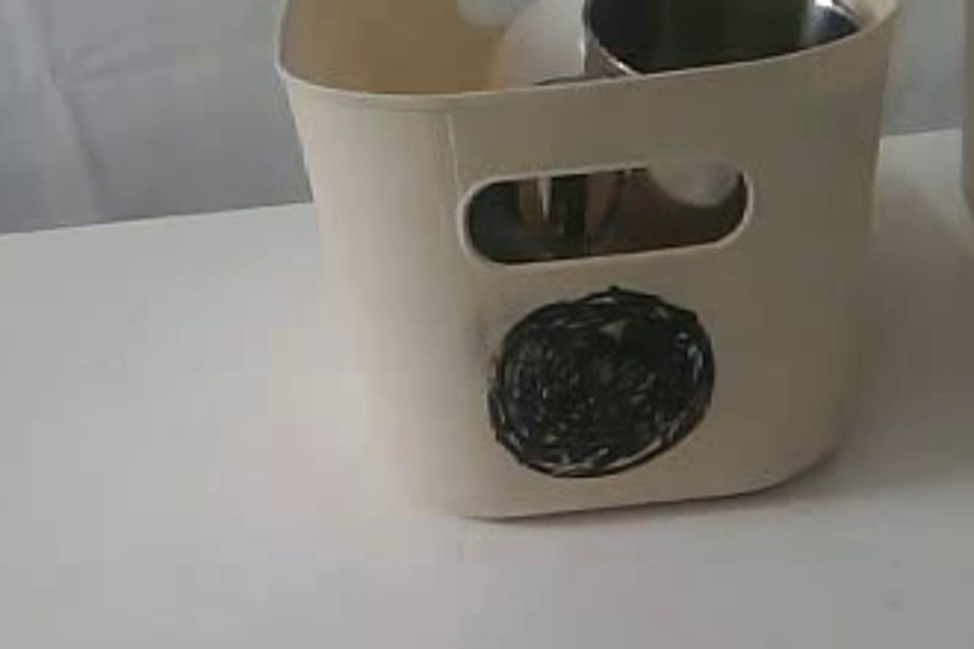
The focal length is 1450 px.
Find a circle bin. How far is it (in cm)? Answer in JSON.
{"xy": [388, 302], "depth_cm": 40.8}
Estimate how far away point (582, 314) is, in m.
0.407
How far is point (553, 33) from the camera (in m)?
0.529
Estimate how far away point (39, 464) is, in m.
0.538
